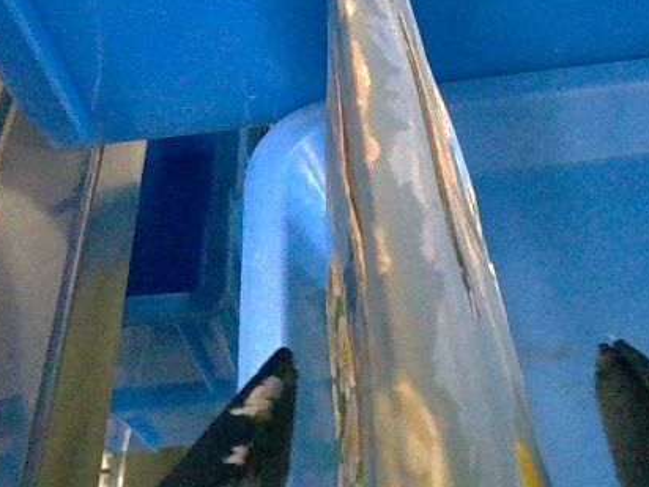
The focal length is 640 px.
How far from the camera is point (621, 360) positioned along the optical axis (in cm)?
9.0

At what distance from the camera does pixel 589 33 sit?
222 millimetres

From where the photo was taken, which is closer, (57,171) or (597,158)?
(597,158)

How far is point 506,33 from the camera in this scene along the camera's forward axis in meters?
0.219

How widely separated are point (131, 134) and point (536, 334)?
0.528ft

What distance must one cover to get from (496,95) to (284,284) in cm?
10.8

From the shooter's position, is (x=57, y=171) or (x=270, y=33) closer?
(x=270, y=33)

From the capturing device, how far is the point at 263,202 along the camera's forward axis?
0.690ft

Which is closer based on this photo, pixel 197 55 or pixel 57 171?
pixel 197 55

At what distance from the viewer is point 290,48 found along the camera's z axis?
0.703 ft

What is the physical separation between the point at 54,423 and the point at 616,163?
22.3 cm

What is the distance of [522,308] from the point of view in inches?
8.33

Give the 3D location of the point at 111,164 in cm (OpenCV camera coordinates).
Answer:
(-10.1, -3.8, 31.6)

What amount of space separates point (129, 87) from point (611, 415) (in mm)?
188

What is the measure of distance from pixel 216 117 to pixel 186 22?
0.040 m

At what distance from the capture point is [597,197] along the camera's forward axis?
22.7 cm

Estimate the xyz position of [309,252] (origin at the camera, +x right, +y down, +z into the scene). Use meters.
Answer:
(-0.005, 0.003, 0.212)

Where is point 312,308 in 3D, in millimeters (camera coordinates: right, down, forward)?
(-3, 20, 203)

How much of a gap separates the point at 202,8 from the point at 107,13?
2.8cm

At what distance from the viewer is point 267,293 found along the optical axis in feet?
0.622

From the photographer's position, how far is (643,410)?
0.272 feet
